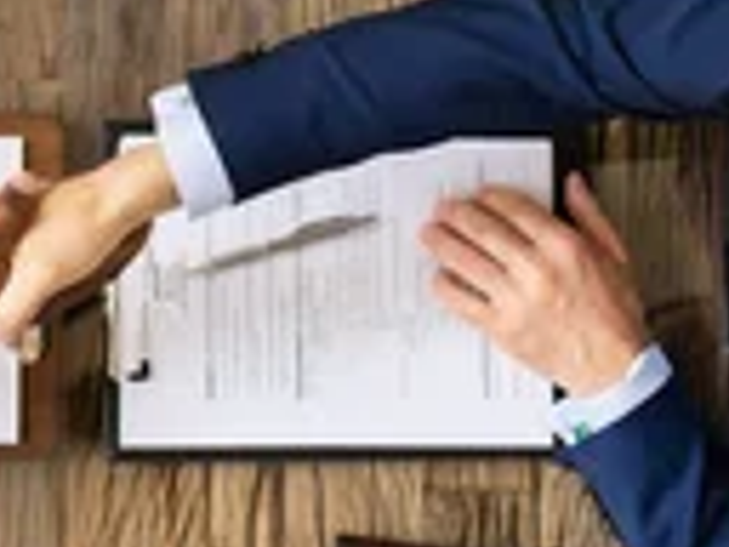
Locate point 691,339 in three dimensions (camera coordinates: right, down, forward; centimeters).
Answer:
(21, 4, 159)

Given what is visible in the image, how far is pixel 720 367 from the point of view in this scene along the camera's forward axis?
1594mm

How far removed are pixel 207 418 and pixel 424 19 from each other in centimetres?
28

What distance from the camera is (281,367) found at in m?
1.52

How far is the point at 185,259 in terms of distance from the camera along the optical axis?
1516 millimetres

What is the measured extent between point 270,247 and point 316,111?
12cm

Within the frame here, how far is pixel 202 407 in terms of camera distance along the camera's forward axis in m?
1.52

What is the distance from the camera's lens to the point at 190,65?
155cm

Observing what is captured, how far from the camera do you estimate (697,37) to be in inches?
57.3

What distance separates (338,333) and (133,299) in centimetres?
13

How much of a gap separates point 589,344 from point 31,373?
34 centimetres

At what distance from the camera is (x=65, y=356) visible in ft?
4.97

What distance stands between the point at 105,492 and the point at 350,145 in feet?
0.89

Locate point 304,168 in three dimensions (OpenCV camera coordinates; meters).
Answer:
(-0.04, -0.06, 1.46)

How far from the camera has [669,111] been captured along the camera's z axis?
4.90 ft

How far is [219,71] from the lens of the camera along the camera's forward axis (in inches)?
57.1

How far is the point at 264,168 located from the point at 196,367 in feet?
0.48

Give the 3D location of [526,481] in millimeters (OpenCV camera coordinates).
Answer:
(101, 131, 1554)
